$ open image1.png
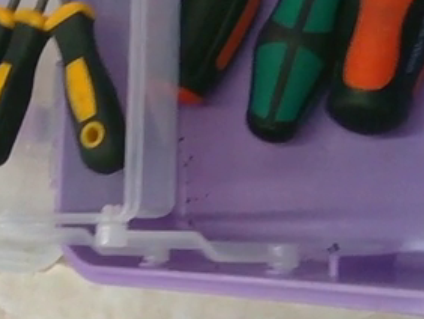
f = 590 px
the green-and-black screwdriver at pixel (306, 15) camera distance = 22.0 centimeters
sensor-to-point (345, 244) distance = 23.0 centimeters
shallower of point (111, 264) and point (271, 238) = point (111, 264)
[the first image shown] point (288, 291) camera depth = 16.4 centimeters
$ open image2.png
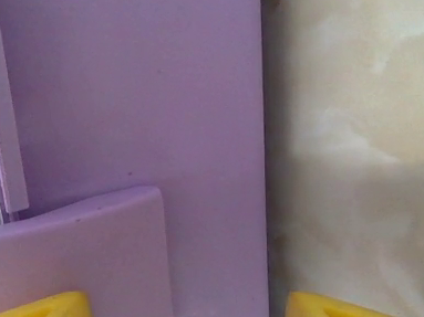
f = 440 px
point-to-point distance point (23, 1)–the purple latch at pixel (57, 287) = 5.8 centimeters
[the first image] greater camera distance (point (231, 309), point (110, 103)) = point (231, 309)
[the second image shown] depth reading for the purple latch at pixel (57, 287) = 8.8 centimeters
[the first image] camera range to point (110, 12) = 20.5 centimeters
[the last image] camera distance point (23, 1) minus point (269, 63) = -5.0 centimeters
